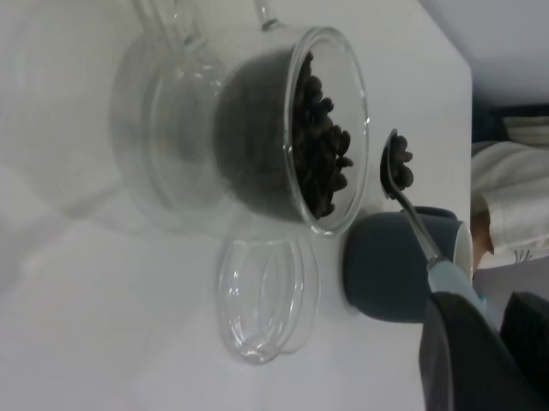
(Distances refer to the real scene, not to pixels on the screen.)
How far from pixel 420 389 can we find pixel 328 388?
28.6cm

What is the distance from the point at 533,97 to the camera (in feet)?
3.503

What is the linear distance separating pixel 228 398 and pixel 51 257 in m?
0.148

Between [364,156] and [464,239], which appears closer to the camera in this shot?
[364,156]

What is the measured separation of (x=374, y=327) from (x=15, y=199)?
1.273 ft

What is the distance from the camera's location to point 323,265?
0.412 m

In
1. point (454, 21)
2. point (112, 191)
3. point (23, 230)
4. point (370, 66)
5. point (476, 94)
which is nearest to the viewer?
point (23, 230)

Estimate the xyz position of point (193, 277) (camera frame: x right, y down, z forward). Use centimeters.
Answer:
(-4.6, 3.5, 27.6)

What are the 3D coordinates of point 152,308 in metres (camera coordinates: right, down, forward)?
(-0.061, 0.046, 0.251)

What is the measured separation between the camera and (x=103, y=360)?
0.227 m

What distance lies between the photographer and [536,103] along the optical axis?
3.633 feet

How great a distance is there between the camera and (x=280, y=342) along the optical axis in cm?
35.5

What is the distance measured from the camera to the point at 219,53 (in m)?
0.291

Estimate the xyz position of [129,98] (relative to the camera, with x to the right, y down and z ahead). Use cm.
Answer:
(-6.7, -5.1, 23.6)

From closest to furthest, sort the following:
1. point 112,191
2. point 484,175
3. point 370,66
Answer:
point 112,191 < point 370,66 < point 484,175

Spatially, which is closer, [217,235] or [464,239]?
[217,235]

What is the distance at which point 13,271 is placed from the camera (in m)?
0.191

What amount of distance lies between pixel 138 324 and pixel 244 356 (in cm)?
9.4

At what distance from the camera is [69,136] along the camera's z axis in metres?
0.210

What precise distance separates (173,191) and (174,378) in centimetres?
9.4

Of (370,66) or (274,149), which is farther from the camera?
(370,66)

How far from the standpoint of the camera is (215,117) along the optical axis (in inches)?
8.89

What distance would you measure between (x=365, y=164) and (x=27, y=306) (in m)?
0.168
